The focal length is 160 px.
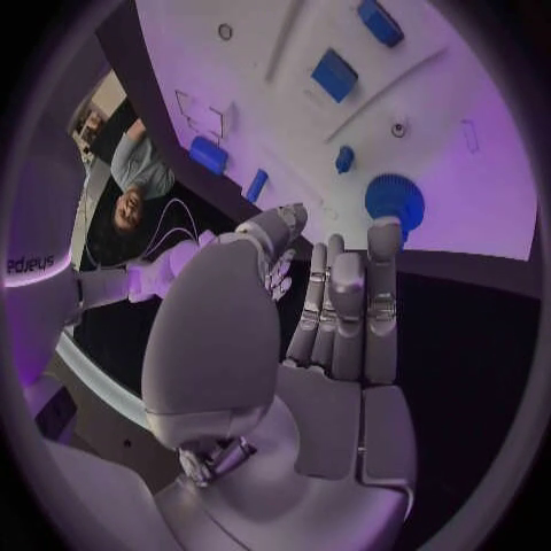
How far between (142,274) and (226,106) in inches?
18.37

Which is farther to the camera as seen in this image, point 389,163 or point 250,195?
point 250,195

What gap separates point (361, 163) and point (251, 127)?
0.117 meters

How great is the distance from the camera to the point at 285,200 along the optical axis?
0.799 feet

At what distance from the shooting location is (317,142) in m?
0.122

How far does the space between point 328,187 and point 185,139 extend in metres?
0.264

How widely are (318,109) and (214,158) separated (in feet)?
0.567

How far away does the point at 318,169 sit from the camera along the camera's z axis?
15.4 cm

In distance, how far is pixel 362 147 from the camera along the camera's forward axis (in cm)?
10.2

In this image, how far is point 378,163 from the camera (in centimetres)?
10.4

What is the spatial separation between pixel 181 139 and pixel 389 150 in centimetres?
32.9

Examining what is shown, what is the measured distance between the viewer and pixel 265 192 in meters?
0.255

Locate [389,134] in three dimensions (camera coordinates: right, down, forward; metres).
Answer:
(0.082, -0.082, 0.078)

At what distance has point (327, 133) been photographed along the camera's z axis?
4.14 inches

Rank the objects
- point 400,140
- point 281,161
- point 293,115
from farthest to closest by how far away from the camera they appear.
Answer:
point 281,161 → point 293,115 → point 400,140

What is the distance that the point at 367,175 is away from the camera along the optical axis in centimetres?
12.2

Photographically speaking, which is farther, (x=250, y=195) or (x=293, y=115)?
(x=250, y=195)

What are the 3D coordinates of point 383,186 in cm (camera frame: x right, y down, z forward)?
(9.4, -6.3, 10.9)

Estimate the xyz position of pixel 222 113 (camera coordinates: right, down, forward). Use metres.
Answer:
(-0.054, -0.129, 0.117)

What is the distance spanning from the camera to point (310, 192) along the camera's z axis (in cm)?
19.6

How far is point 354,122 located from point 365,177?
0.165 feet

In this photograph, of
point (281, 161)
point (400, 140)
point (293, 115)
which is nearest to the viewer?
point (400, 140)

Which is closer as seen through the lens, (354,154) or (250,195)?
(354,154)
